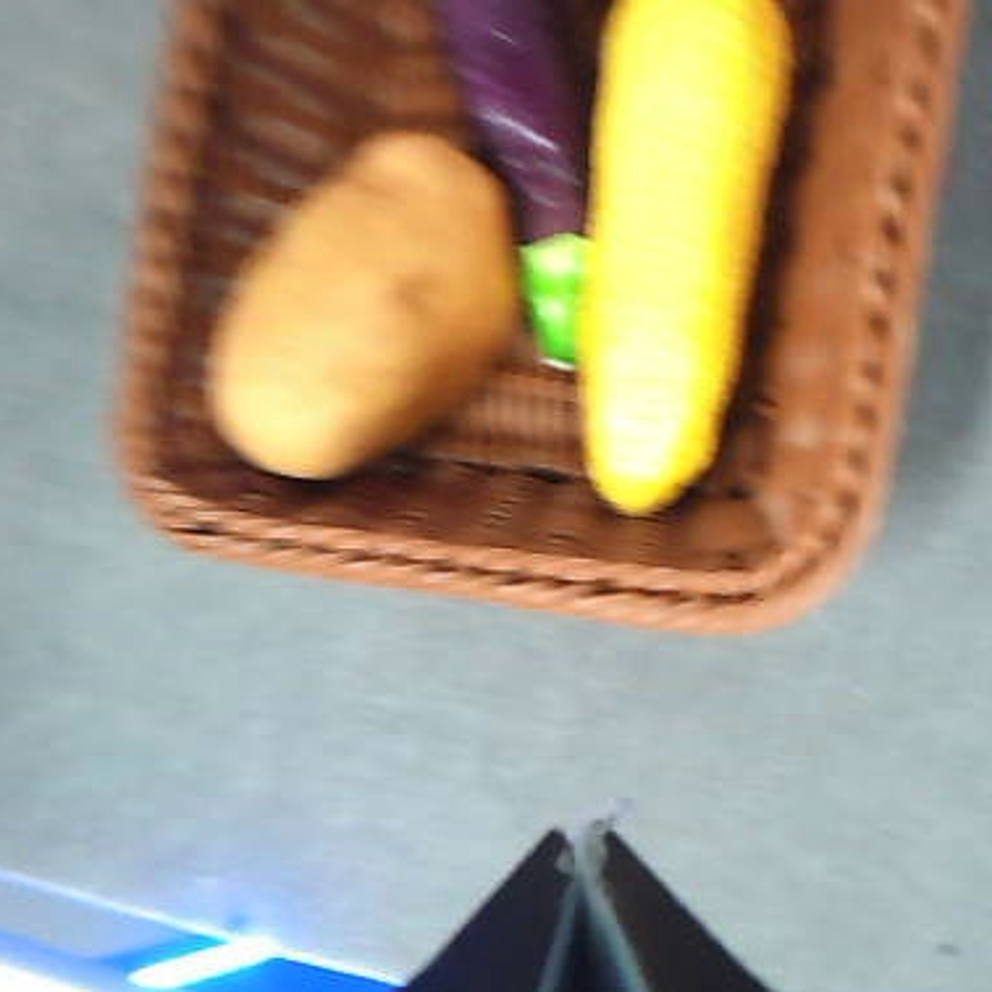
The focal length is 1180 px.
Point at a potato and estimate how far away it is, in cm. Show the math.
Pixel: (363, 308)
Endpoints: (235, 448), (499, 184)
Span in pixels = sqrt((499 - 235)^2 + (448 - 184)^2) = 373 px
Physical span ≈ 9.3 cm
Depth = focal length * physical span / span in pixels = 1180 * 9.3 / 373 = 29.4 cm
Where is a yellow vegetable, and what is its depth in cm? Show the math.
Pixel: (675, 240)
Endpoints: (594, 243), (755, 264)
Span in pixels = sqrt((755 - 594)^2 + (264 - 243)^2) = 162 px
Physical span ≈ 4.1 cm
Depth = focal length * physical span / span in pixels = 1180 * 4.1 / 162 = 29.9 cm
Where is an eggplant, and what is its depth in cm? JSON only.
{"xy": [515, 119], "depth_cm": 29.8}
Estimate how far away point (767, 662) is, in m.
0.33
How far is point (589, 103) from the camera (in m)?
0.31
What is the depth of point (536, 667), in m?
0.35
